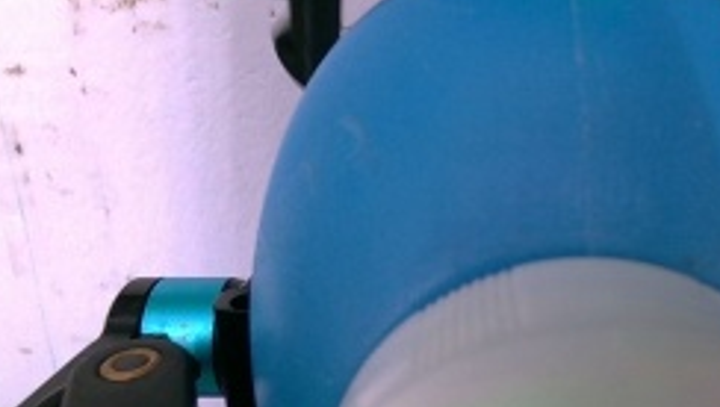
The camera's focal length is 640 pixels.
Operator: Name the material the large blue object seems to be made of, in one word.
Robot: Plastic
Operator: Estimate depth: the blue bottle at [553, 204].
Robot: About 7.3 centimeters
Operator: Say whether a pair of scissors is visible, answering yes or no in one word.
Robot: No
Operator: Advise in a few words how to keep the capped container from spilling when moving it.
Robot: Keep it upright, cap closed.
